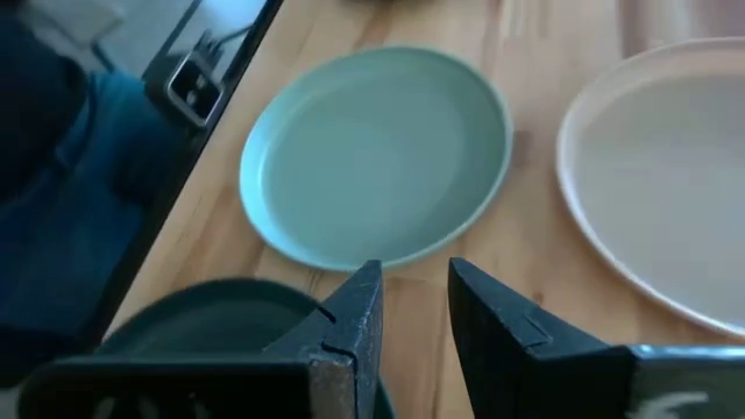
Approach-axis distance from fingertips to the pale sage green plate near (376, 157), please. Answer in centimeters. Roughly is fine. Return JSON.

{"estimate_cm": 17}

